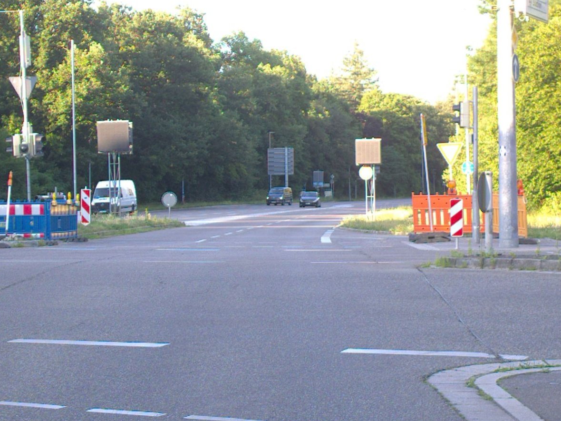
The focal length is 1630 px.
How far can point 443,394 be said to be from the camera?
11016 millimetres

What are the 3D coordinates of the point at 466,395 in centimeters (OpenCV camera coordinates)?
(126, 124, 1108)

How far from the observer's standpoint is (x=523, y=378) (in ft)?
38.9

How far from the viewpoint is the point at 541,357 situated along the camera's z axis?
42.6 feet

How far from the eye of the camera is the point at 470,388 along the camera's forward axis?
11.4 meters

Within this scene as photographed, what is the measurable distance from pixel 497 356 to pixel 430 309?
3.96 m

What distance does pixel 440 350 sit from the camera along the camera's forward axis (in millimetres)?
13408

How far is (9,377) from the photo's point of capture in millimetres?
11931

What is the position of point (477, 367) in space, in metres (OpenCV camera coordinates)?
(1.50, 1.19, 12.48)

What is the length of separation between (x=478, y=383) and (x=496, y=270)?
11.9 m

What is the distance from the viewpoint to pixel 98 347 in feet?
45.9

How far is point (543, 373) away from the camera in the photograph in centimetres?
1213

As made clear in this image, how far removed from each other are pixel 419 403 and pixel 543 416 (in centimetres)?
84

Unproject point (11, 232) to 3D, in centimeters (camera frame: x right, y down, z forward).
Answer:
(-659, 53, 3980)

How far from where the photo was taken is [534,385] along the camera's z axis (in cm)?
1150

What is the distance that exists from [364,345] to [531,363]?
1709 millimetres
